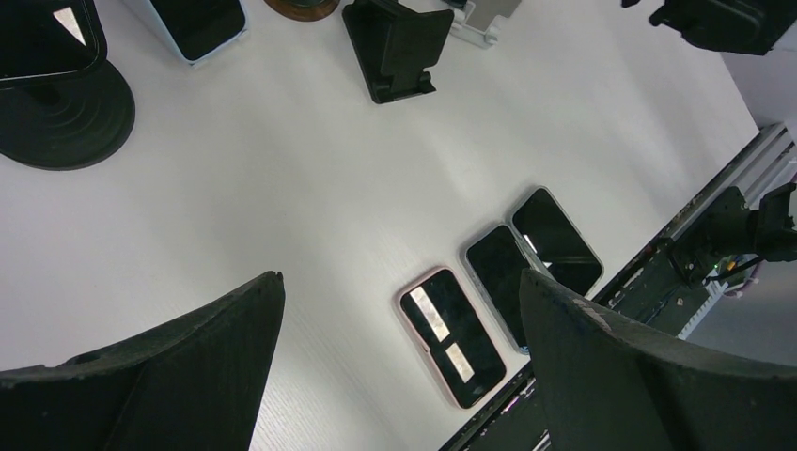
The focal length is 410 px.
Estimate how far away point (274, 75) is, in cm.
41.6
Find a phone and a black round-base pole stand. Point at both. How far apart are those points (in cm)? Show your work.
Phone: at (435, 305), depth ≈ 44.0 cm
Black round-base pole stand: at (68, 117), depth ≈ 33.4 cm
Offset across the image ≈ 35.9 cm
Depth offset = 44.0 - 33.4 = 10.6 cm
Distance = √(offset across the image² + depth offset²) = √(35.9² + 10.6²) = 37.4 cm
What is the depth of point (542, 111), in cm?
53.3
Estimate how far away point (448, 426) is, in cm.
44.1
